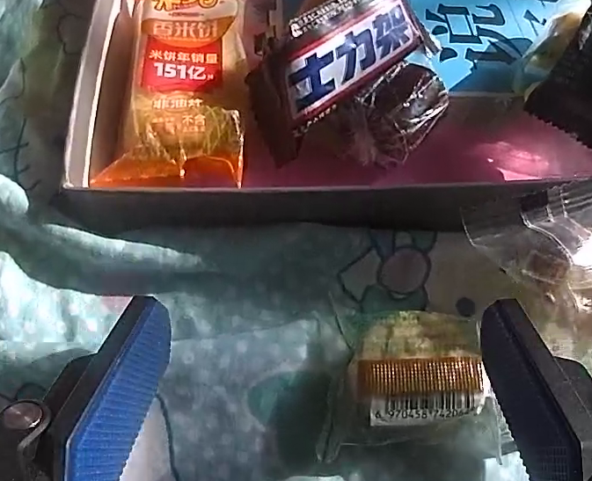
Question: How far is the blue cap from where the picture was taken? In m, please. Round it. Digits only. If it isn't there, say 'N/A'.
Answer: N/A

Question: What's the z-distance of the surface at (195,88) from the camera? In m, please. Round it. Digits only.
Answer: 0.16

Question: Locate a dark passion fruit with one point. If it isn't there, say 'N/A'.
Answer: N/A

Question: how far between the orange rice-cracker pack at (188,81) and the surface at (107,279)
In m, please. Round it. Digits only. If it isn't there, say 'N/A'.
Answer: 0.07

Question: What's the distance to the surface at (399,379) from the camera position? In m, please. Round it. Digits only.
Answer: 0.14

